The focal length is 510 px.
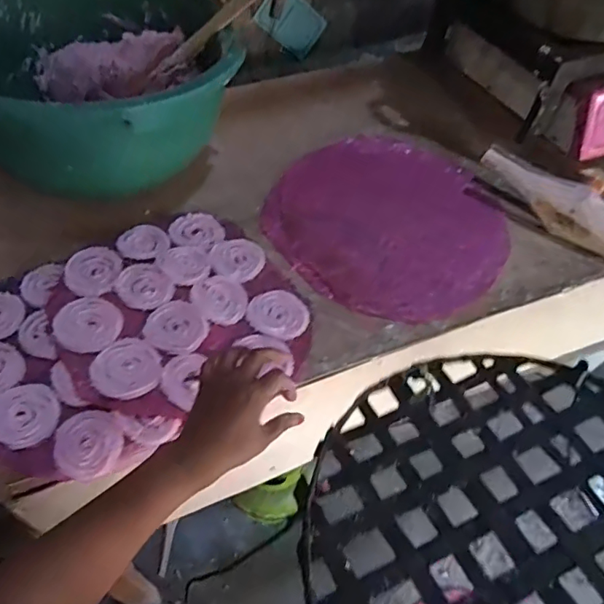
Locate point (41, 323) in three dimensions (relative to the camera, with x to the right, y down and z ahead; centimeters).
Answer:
(-33.0, 2.8, 61.0)

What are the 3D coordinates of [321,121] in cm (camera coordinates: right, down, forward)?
(3.2, -33.0, 96.8)

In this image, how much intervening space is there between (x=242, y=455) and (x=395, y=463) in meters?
0.137

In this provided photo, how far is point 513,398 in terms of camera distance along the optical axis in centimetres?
48.8

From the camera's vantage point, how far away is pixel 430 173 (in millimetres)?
884

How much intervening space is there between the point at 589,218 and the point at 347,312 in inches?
14.68

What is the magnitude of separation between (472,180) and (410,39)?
690mm

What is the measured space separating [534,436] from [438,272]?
330mm

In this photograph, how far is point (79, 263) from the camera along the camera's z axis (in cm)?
66.4

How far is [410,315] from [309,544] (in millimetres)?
393

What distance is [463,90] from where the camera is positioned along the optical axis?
1.078m

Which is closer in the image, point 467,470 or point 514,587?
point 514,587

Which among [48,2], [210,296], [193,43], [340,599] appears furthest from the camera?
[48,2]

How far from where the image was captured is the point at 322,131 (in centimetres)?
96.3

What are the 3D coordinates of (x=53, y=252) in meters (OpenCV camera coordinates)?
(-0.381, -0.076, 0.748)

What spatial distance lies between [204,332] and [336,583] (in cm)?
34.2

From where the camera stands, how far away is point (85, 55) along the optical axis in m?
0.863

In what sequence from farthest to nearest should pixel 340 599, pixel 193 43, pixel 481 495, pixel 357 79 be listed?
pixel 357 79, pixel 193 43, pixel 481 495, pixel 340 599

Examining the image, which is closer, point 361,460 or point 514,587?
point 514,587

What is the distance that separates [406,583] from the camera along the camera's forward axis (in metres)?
0.373

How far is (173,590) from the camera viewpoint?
1.272 meters

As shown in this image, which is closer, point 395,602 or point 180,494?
point 395,602

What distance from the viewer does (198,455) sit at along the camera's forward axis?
44.6 cm
